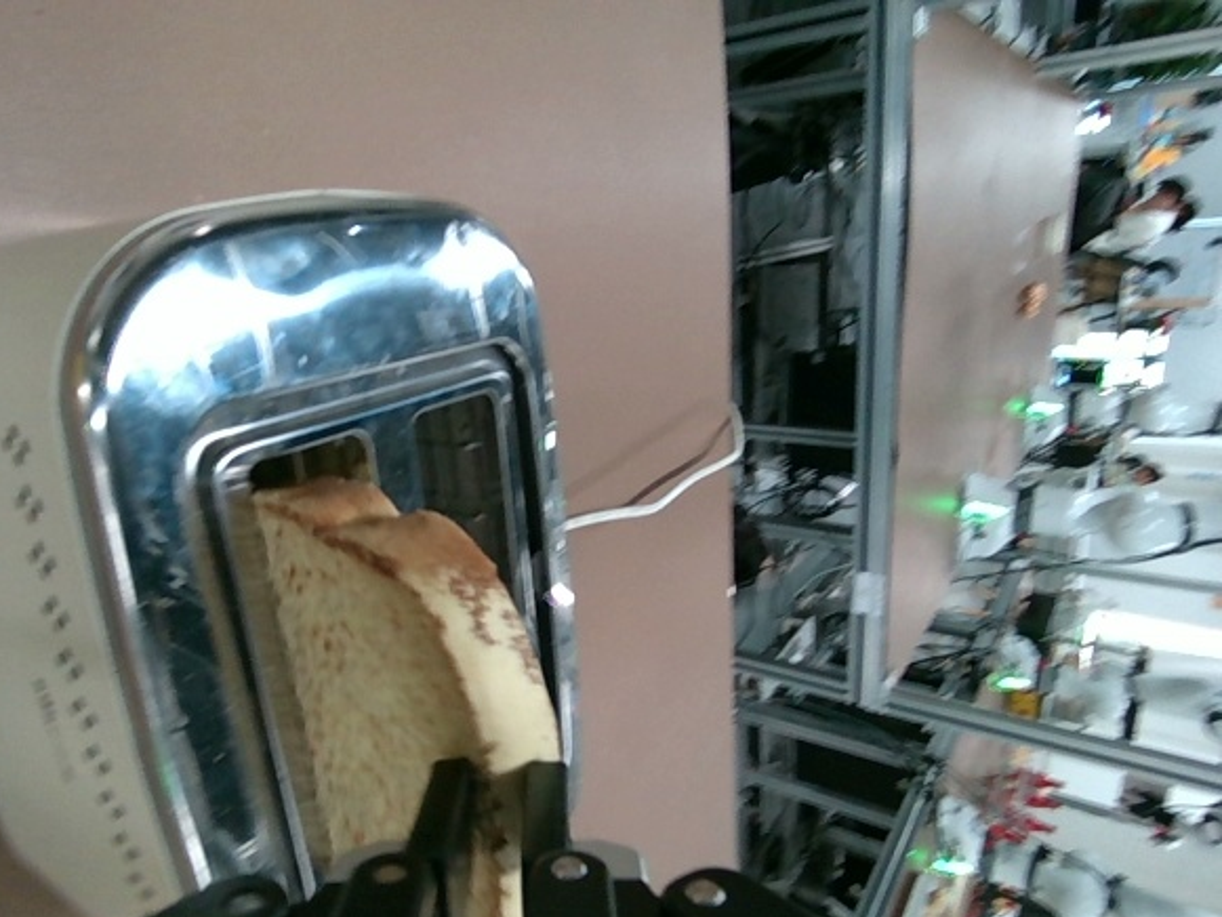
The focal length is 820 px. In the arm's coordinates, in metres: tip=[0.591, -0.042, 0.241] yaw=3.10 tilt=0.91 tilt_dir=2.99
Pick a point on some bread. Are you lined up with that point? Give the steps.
Bread: pixel (411, 657)
Going straight down, the gripper lands at: (381, 751)
Error right in the picture ≈ -0.007 m (measured parallel to the ground, though from here the point appears right of the landing spot)
Error up in the picture ≈ 0.030 m
Picture right, in the arm's axes = (cos(yaw), sin(yaw)) = (cos(3.10), sin(3.10)) = (-0.999, 0.042)
Picture up, in the arm's axes = (-sin(yaw), cos(yaw)) = (-0.042, -0.999)
Move = error right × picture right + error up × picture up = -0.007 × (-0.999, 0.042) + 0.030 × (-0.042, -0.999) = (0.006, -0.030) m
Goal = tip + move = (0.591, -0.042) + (0.006, -0.030) = (0.597, -0.072) m
Distance to move = √(0.006² + (-0.030)²) = 0.031 m
Lined up (within 0.02 m)? 0.031 ≥ 0.02, so no
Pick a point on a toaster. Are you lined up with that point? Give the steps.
Toaster: pixel (93, 390)
Going straight down, the gripper lands at: (381, 751)
Error right in the picture ≈ -0.039 m
Error up in the picture ≈ 0.082 m
Picture right, in the arm's axes = (cos(yaw), sin(yaw)) = (cos(3.10), sin(3.10)) = (-0.999, 0.042)
Picture up, in the arm's axes = (-sin(yaw), cos(yaw)) = (-0.042, -0.999)
Move = error right × picture right + error up × picture up = -0.039 × (-0.999, 0.042) + 0.082 × (-0.042, -0.999) = (0.036, -0.084) m
Goal = tip + move = (0.591, -0.042) + (0.036, -0.084) = (0.627, -0.126) m
Distance to move = √(0.036² + (-0.084)²) = 0.091 m
Lined up (within 0.02 m)? 0.091 ≥ 0.02, so no
